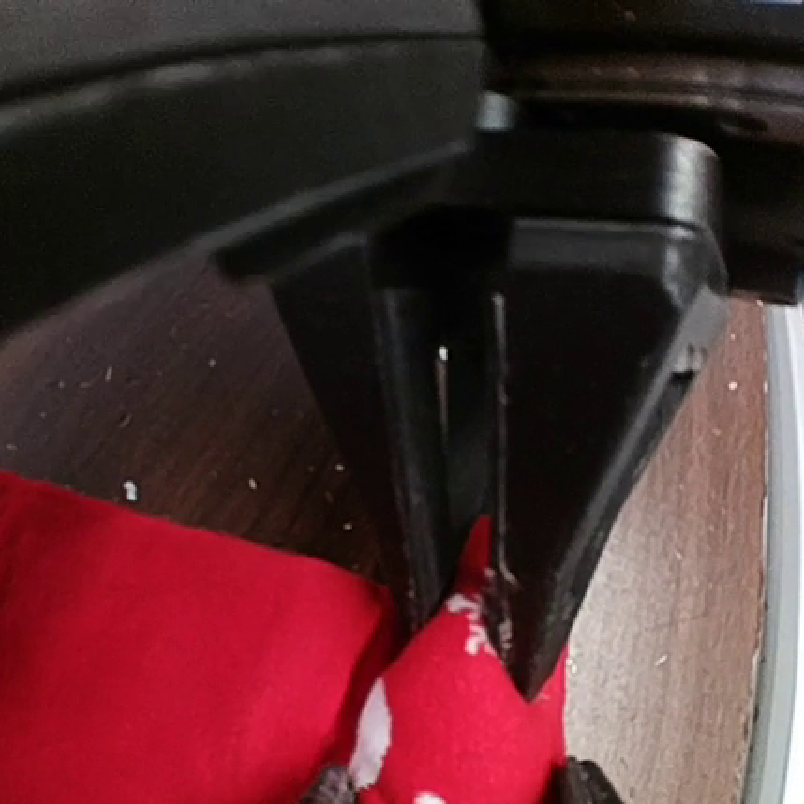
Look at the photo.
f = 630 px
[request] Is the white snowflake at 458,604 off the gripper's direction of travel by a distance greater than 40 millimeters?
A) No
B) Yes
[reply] A
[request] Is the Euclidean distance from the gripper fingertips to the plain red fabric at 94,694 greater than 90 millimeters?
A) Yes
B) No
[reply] B
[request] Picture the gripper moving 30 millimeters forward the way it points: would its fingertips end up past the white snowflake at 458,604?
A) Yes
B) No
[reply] A
